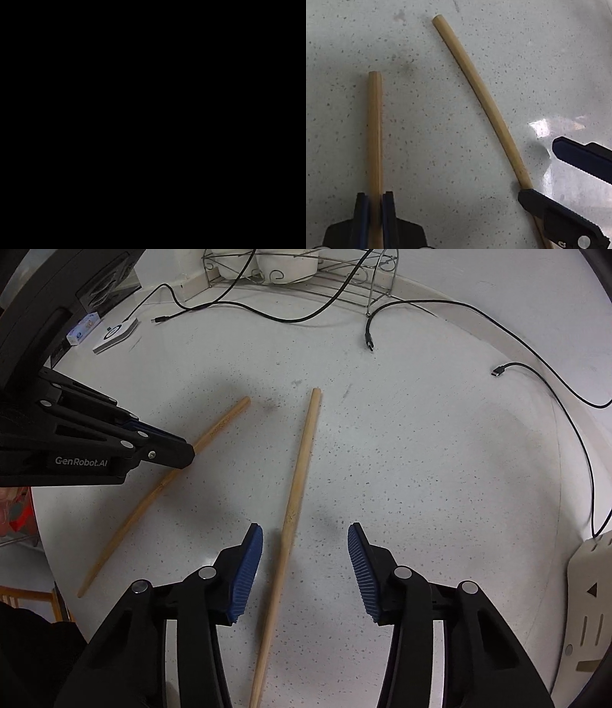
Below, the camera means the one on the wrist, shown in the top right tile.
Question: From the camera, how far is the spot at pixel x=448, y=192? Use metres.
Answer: 0.14 metres, roughly.

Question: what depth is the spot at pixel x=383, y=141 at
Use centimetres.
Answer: I'd estimate 13 centimetres.

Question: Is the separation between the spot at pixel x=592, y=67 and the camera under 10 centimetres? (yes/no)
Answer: no

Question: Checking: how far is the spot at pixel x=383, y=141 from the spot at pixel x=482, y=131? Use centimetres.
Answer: Estimated: 6 centimetres.

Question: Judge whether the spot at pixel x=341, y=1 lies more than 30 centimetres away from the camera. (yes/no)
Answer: no

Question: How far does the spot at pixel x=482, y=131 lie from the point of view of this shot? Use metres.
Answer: Roughly 0.16 metres from the viewpoint.

